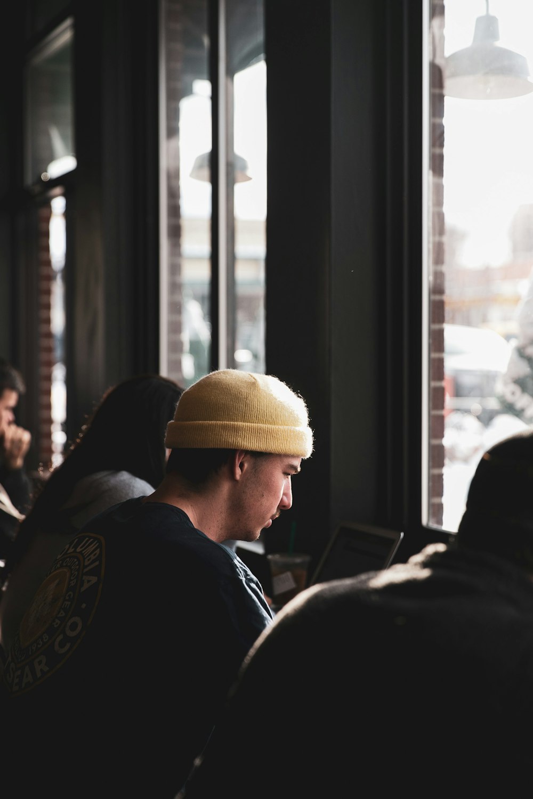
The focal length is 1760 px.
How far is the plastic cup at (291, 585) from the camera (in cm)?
318.1
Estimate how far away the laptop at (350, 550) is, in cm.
310.2
